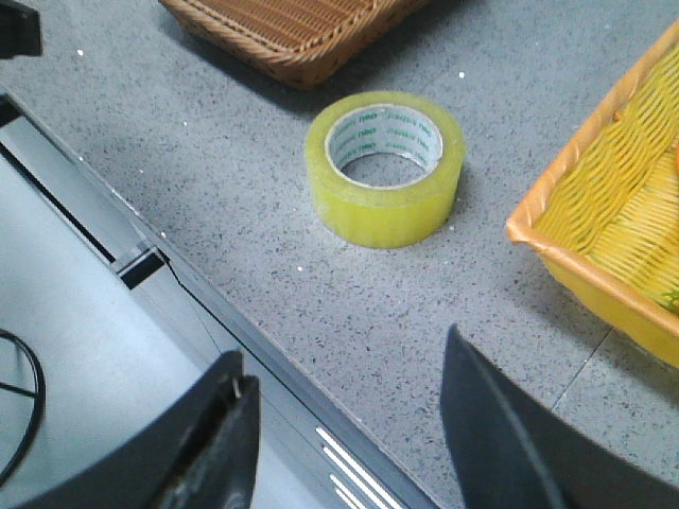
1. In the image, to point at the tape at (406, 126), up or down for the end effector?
up
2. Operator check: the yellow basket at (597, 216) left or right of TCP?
right
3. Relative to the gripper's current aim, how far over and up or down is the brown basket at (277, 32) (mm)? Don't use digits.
left: sixty-two millimetres and up: eighty-three millimetres
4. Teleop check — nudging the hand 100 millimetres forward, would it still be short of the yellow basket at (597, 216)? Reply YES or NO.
YES
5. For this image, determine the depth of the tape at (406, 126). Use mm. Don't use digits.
three hundred ninety-four millimetres
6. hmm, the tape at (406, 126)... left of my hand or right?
right
